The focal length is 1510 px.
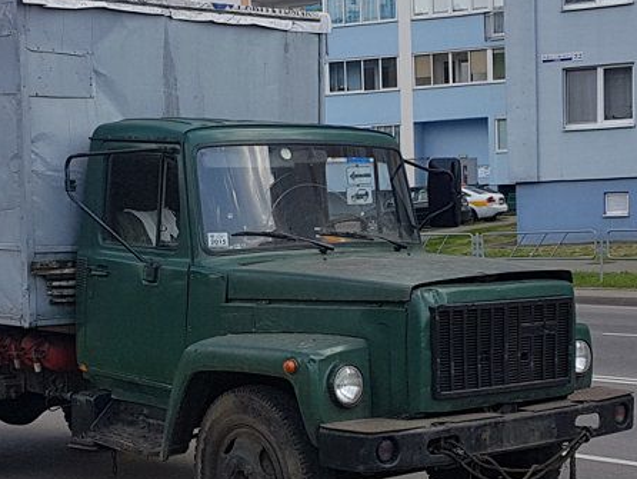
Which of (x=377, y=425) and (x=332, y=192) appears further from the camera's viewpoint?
(x=332, y=192)

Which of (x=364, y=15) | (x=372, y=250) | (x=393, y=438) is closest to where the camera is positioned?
(x=393, y=438)

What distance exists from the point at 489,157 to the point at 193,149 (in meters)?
52.4

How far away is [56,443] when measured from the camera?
39.0 ft

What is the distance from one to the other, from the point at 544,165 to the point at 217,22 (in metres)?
29.7

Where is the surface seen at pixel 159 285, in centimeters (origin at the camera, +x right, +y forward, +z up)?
(-89, 846, -26)

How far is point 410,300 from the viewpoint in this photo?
7222 millimetres

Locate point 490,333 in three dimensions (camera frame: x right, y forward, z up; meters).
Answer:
(0.85, 7.49, -0.47)

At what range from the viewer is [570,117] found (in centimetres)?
3902

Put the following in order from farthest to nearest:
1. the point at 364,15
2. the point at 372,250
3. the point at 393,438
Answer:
1. the point at 364,15
2. the point at 372,250
3. the point at 393,438

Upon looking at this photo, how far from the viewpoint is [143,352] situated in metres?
8.59

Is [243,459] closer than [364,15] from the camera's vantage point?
Yes

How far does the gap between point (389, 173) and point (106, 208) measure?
1.69m

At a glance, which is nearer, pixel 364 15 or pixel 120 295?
pixel 120 295

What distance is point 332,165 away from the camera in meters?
8.74

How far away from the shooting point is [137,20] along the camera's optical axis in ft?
31.8

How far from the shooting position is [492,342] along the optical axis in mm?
7497

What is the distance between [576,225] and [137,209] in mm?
30993

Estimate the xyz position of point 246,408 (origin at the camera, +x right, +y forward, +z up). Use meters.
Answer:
(-0.36, 7.50, -0.84)

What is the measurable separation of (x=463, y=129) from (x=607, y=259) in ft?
109

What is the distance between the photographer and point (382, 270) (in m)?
7.66

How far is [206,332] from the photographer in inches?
321

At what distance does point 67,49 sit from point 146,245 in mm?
1470
